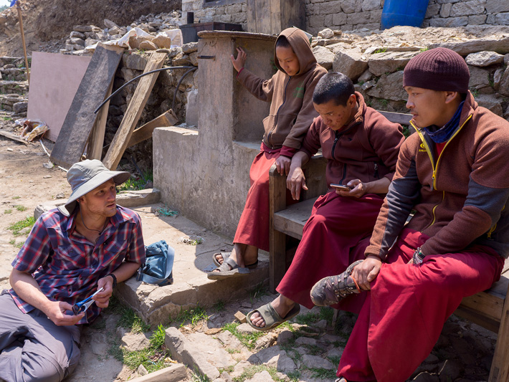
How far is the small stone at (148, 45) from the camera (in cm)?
716.0
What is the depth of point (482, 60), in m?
3.10
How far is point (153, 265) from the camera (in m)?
3.18
